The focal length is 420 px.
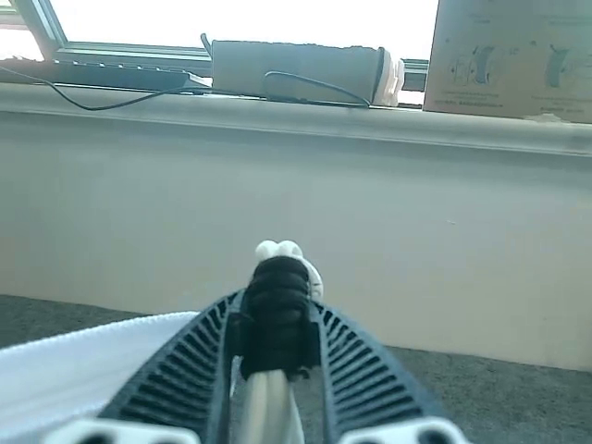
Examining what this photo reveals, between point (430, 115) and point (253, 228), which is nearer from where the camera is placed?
point (430, 115)

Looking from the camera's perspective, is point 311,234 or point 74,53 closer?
point 311,234

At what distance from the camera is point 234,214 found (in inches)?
18.35

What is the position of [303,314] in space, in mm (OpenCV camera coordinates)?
(-1, 25, 115)

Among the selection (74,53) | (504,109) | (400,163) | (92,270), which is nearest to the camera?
(504,109)

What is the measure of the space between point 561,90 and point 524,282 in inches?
8.43

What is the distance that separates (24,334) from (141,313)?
0.429 feet

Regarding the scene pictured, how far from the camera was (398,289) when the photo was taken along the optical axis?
48.3cm

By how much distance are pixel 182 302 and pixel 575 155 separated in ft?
1.494

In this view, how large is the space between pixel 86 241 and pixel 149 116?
182 mm

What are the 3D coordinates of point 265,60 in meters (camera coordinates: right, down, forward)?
(-0.040, -0.154, 0.399)

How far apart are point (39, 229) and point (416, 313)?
450 mm

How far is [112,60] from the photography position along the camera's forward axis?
2.540ft

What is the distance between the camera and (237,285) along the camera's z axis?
49.4cm

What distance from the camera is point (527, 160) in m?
0.420

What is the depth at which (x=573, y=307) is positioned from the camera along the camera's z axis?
47.1 centimetres

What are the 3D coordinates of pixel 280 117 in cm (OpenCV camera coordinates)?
(-2.5, -10.0, 40.1)

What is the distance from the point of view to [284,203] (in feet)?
1.506

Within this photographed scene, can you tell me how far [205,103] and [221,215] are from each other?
0.410 feet

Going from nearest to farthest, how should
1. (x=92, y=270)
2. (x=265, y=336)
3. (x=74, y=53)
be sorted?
1. (x=265, y=336)
2. (x=92, y=270)
3. (x=74, y=53)

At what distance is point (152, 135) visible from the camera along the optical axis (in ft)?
1.431

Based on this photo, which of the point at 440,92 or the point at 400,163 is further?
the point at 400,163

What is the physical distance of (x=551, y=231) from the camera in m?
0.444
